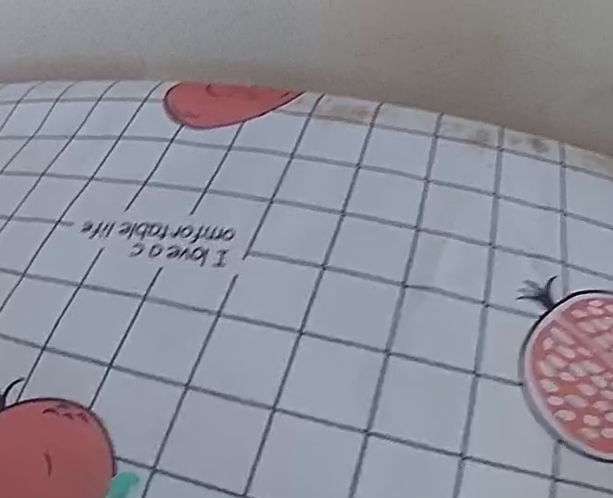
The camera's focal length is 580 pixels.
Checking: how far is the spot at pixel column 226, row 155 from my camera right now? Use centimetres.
25.7 centimetres

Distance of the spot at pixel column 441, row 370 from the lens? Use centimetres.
17.8 centimetres

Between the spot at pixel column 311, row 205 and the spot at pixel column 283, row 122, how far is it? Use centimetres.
6.1 centimetres

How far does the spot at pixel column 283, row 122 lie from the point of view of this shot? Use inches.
10.7 inches

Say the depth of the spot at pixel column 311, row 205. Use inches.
9.1 inches

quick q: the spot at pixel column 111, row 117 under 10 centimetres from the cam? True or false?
false

